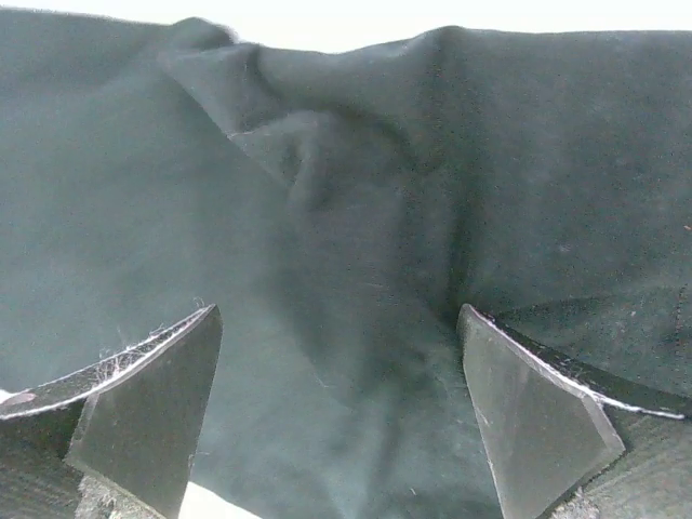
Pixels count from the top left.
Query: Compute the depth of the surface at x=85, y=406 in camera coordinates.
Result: about 0.073 m
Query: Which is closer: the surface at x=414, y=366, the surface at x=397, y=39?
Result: the surface at x=397, y=39
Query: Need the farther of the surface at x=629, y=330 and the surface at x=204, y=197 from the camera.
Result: the surface at x=204, y=197
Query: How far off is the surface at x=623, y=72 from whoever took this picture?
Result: about 0.111 m
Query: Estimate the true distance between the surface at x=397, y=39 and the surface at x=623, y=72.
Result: about 0.062 m
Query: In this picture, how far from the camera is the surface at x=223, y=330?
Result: about 0.171 m
